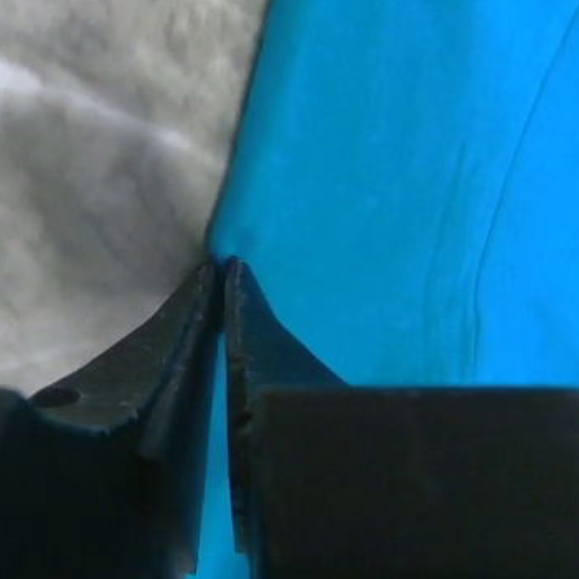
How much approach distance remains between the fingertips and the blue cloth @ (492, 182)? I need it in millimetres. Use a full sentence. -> The approach-axis offset between the TCP and the blue cloth @ (492, 182) is 29 mm.
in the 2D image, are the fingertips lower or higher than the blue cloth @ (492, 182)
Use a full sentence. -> The fingertips are lower in the 2D image.
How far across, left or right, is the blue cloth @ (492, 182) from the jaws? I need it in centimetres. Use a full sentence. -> I need to move sideways to line up with the blue cloth @ (492, 182), and the move is 6.9 cm to the right.
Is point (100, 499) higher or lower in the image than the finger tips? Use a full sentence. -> In the image, point (100, 499) appears lower than the finger tips.
